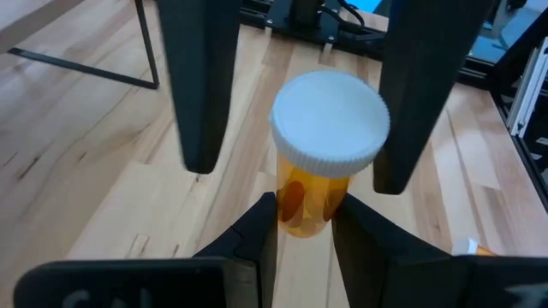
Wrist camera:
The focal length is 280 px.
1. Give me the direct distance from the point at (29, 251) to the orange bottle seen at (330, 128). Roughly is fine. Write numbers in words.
twenty-eight centimetres
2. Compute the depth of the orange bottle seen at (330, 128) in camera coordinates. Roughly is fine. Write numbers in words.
six centimetres
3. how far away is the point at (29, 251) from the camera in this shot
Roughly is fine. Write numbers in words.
twenty-two centimetres
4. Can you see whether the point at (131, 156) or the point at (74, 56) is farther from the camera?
the point at (74, 56)
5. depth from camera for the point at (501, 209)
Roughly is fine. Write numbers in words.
thirty-three centimetres
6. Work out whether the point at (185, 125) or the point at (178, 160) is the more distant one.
the point at (178, 160)
